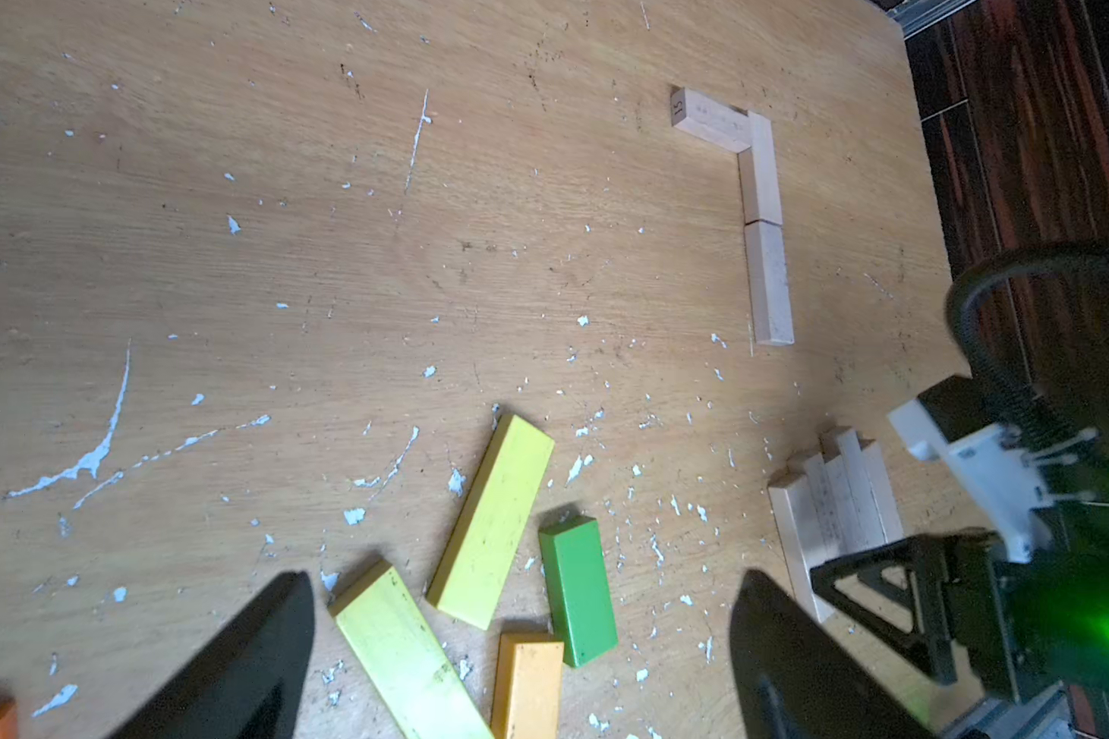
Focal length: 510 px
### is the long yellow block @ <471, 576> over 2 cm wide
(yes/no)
yes

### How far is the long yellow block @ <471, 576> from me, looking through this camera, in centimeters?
approx. 23.6 cm

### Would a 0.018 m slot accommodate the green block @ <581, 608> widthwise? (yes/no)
no

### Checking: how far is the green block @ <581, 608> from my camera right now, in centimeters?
approx. 26.1 cm

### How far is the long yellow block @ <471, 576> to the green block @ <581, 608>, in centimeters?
approx. 6.6 cm

